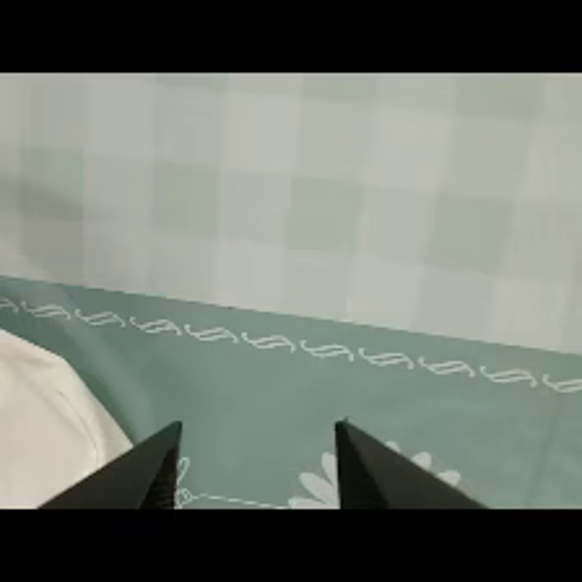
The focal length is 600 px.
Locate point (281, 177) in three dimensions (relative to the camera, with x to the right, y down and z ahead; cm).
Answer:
(1.6, -8.1, 33.1)

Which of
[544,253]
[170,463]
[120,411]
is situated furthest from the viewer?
[120,411]

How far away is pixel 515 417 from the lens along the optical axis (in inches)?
14.08

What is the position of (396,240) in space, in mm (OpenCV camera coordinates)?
(81, -47, 334)

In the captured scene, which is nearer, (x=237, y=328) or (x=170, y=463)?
(x=170, y=463)

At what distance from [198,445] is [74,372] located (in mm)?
94

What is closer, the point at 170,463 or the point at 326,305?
the point at 170,463

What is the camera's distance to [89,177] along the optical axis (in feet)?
1.134

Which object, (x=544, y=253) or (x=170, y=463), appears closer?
(x=170, y=463)

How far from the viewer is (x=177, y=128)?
330 millimetres

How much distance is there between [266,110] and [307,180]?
43 mm

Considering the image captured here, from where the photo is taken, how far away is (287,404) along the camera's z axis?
37.6cm

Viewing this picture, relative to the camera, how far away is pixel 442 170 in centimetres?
31.9

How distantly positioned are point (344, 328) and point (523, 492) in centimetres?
15.4

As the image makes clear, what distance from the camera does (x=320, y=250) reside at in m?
0.342

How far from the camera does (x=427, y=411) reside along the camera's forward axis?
1.195 feet

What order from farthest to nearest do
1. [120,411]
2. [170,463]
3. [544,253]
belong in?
[120,411], [544,253], [170,463]

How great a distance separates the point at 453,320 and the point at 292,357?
0.097 meters

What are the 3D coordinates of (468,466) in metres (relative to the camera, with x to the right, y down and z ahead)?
(0.135, 0.088, 0.371)

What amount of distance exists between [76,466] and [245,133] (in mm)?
247

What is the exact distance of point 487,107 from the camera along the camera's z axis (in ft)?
1.003

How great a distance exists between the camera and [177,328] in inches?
14.56

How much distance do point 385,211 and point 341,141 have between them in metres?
0.045
